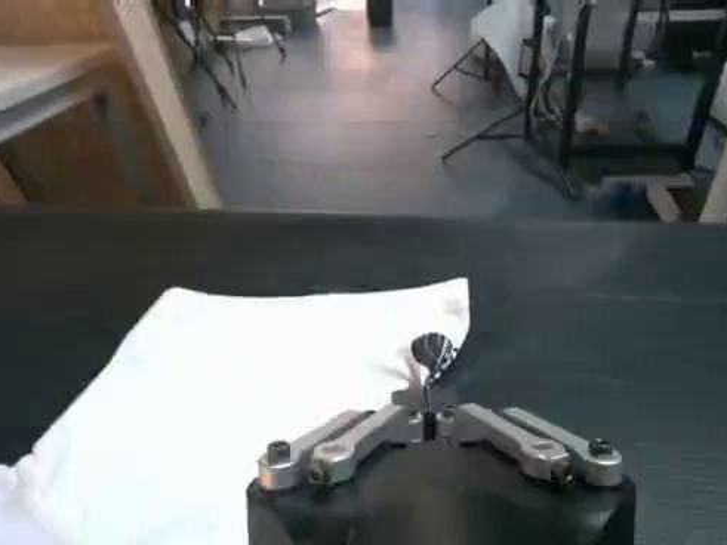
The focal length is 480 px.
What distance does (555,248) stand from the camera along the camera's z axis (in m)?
0.287

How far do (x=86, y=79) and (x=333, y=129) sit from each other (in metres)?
1.917

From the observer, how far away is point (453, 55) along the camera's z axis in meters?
3.657

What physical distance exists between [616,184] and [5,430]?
2044 mm

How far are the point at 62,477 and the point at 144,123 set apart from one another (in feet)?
3.093

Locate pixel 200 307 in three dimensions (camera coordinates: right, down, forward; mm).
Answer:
(-93, 20, 284)

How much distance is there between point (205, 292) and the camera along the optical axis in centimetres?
29.7

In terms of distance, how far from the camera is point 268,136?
272.3cm

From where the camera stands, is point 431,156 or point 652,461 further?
point 431,156

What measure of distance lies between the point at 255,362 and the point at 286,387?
2.5cm

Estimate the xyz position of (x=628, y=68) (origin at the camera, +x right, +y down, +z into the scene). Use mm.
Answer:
(1642, -1261, 2865)

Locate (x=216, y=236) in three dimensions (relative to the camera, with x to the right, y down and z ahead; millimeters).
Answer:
(-102, -25, 346)

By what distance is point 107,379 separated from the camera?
0.816 ft

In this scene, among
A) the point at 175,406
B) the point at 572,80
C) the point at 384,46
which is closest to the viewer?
the point at 175,406

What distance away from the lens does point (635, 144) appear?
78.79 inches

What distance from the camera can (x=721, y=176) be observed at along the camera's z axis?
1.302 meters

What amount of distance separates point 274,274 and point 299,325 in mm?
52

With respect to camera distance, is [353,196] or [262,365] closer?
[262,365]

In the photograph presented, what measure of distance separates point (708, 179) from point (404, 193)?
121.3 centimetres

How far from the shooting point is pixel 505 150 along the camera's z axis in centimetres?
223.6

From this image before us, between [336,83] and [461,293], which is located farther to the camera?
[336,83]

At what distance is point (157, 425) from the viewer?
0.731ft

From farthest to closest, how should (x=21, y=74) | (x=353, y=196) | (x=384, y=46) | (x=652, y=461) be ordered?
1. (x=384, y=46)
2. (x=353, y=196)
3. (x=21, y=74)
4. (x=652, y=461)
